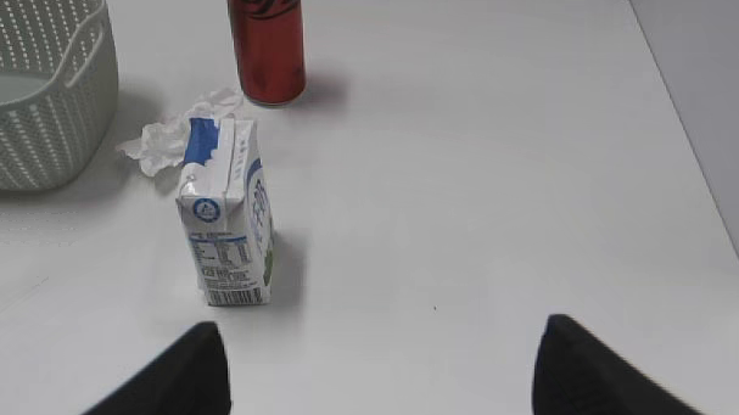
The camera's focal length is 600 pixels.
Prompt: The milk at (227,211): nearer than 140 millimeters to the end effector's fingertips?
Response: No

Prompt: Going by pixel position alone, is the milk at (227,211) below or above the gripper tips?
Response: Above

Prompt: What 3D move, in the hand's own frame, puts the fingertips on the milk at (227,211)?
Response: 78 millimeters left, 38 millimeters down, 189 millimeters forward

